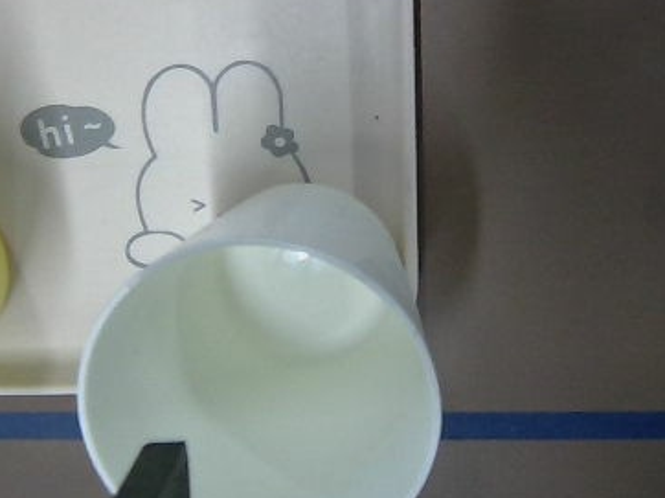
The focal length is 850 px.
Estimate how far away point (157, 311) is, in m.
0.205
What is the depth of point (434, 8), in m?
0.235
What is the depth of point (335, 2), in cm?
23.3
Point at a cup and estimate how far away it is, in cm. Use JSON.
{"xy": [265, 346], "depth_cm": 23.8}
